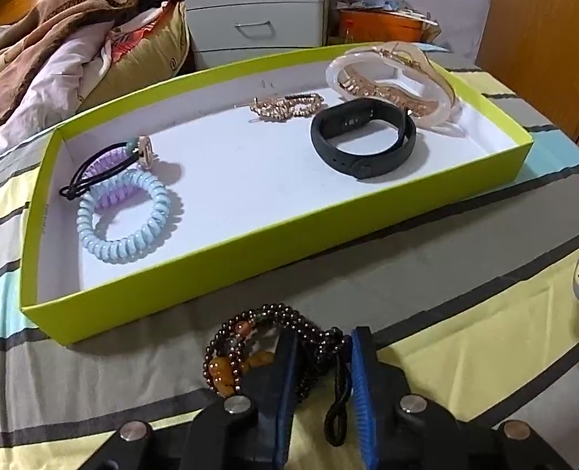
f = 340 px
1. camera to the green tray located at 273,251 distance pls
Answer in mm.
about 138 mm
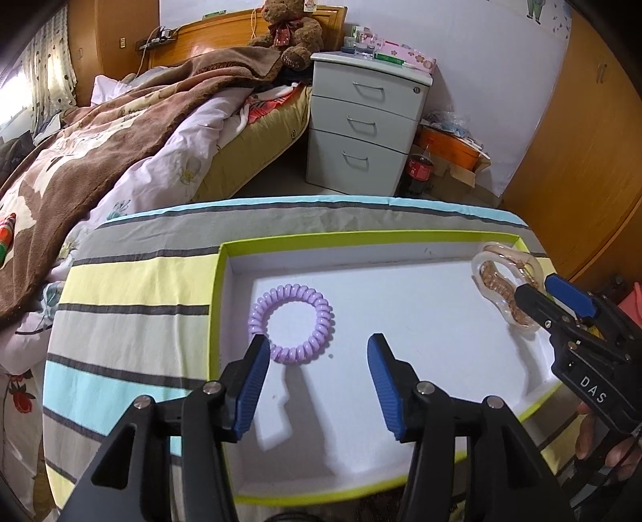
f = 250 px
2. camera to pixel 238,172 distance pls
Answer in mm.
about 608 mm
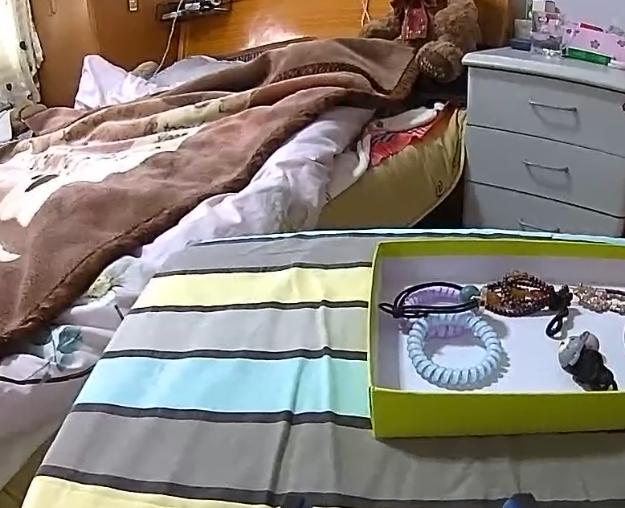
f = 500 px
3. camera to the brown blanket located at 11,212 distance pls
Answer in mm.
about 833 mm
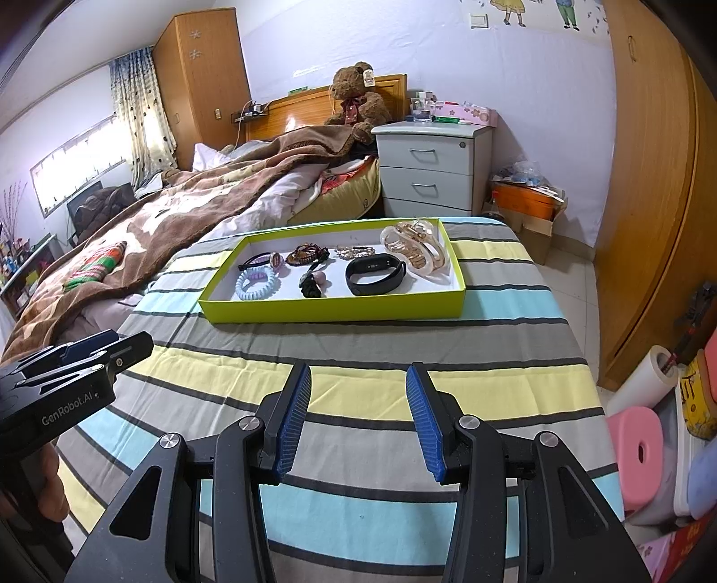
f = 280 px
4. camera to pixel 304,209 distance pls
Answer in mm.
about 861 mm
